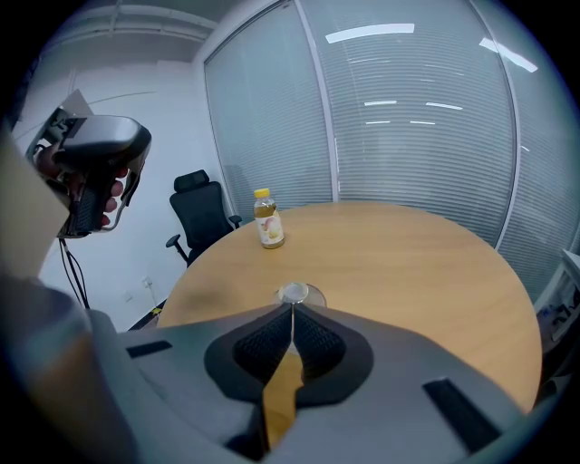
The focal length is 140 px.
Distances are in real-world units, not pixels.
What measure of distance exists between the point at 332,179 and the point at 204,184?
1.202 metres

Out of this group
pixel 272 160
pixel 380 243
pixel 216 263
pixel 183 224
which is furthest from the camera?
pixel 183 224

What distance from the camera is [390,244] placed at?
0.334 meters

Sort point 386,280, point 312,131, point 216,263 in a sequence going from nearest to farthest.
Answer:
point 386,280
point 216,263
point 312,131

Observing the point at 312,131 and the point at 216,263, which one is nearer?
the point at 216,263

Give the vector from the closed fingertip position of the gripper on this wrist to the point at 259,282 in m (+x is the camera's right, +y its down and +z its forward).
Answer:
(-0.065, 0.055, 0.189)

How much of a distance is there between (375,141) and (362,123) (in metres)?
0.119

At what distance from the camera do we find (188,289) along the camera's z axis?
0.292 metres

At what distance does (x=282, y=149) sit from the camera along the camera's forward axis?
2.772 ft

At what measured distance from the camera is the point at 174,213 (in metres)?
1.103

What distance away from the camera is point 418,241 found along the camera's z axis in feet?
1.029

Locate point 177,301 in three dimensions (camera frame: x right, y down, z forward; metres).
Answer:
(-0.278, 0.163, 0.257)

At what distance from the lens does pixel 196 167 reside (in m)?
1.170

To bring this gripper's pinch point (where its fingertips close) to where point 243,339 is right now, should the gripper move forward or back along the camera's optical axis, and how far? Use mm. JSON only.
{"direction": "back", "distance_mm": 50}

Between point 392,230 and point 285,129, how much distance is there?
86.0cm

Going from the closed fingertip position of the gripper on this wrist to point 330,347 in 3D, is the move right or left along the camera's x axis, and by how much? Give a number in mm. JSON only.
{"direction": "right", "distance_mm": 29}

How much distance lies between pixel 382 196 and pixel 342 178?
257mm

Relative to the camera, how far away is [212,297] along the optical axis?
0.265 m

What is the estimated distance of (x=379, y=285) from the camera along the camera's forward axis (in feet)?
0.753

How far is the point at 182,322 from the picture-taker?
0.206 metres

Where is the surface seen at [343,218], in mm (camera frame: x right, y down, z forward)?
(212, -65, 541)

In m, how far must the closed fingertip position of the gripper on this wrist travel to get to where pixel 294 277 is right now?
0.191

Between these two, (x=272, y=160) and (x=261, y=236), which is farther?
(x=272, y=160)

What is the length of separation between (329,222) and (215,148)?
1331 mm

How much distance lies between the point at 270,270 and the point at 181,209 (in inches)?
50.94

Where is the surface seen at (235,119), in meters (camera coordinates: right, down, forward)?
(-0.463, -0.953, 0.885)

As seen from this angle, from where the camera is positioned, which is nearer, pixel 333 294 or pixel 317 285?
pixel 333 294
